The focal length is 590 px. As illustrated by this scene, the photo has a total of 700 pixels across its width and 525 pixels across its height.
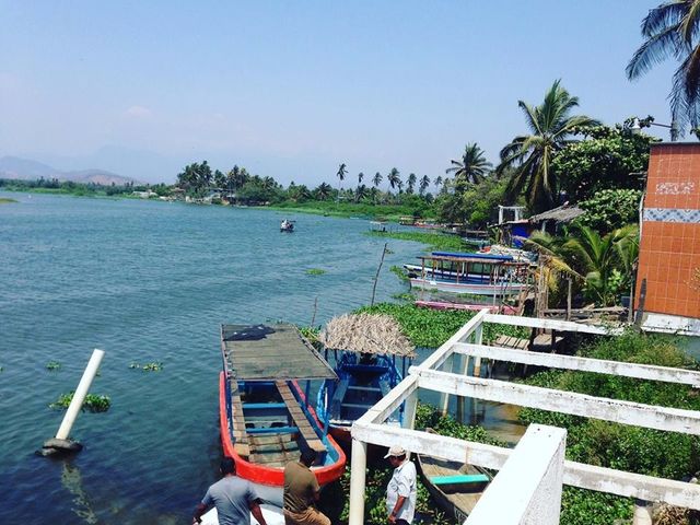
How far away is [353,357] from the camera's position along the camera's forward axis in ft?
51.8

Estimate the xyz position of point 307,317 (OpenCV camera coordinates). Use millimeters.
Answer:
(-2037, 2672, 28547)

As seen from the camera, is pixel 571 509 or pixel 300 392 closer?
pixel 571 509

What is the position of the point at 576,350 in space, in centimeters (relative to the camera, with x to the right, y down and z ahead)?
(668, 259, 1738)

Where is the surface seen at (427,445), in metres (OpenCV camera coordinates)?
(0.93, 2.20, 7.10)

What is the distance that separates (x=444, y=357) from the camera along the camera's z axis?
10898mm

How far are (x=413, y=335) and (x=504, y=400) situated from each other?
1479cm

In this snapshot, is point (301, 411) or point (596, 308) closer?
point (301, 411)

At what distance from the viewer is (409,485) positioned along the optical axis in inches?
301

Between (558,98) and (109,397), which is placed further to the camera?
(558,98)

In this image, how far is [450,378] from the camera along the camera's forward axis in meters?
9.50

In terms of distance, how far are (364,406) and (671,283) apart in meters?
8.33

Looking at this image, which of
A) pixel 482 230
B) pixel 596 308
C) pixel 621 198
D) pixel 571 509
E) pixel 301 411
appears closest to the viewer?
pixel 571 509

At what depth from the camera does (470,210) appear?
71.4 metres

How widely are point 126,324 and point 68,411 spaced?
39.7 feet

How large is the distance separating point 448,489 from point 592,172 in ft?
67.9

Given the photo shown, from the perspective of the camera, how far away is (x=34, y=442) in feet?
46.2

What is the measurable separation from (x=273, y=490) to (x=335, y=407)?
11.0ft

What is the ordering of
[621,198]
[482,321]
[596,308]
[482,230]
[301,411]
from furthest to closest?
[482,230], [621,198], [596,308], [482,321], [301,411]

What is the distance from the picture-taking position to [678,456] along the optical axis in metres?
10.4

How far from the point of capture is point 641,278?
15297mm

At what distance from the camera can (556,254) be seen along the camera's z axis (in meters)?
21.7

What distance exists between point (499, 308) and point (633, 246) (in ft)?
26.3
